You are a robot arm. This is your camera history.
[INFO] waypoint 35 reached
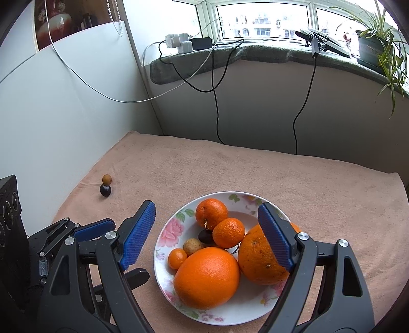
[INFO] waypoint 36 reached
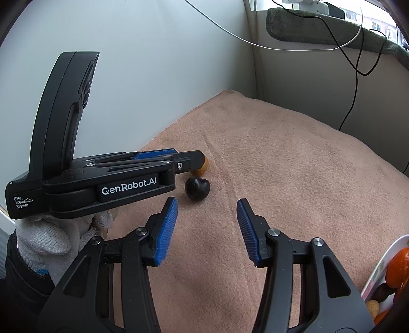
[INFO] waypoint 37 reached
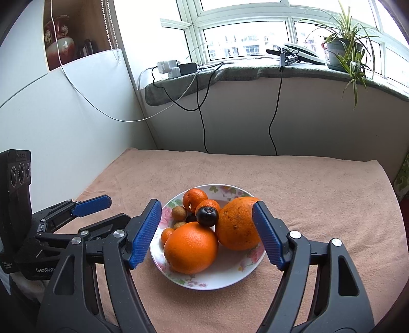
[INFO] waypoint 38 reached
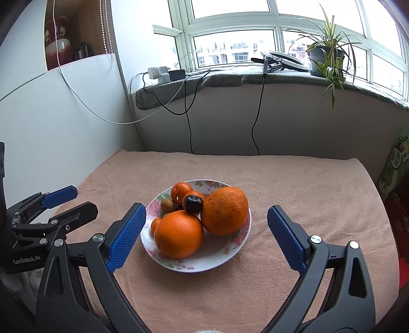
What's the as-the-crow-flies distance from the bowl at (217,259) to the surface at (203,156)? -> around 11.3 inches
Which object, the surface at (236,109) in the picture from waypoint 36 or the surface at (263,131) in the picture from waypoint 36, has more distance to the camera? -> the surface at (236,109) in the picture from waypoint 36
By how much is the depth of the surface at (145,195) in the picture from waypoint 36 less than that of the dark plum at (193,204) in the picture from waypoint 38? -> 4.7 inches
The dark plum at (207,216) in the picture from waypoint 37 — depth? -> around 7.1 inches
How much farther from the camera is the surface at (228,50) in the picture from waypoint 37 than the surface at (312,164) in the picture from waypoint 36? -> 32.3 inches
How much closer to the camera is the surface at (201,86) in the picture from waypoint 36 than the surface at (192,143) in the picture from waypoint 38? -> 12.1 inches
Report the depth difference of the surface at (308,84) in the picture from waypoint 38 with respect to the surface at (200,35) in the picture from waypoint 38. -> around -22.9 inches
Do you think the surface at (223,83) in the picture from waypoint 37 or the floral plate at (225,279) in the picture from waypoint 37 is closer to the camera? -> the floral plate at (225,279) in the picture from waypoint 37
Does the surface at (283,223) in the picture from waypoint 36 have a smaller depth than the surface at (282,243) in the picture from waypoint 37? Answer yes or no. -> no
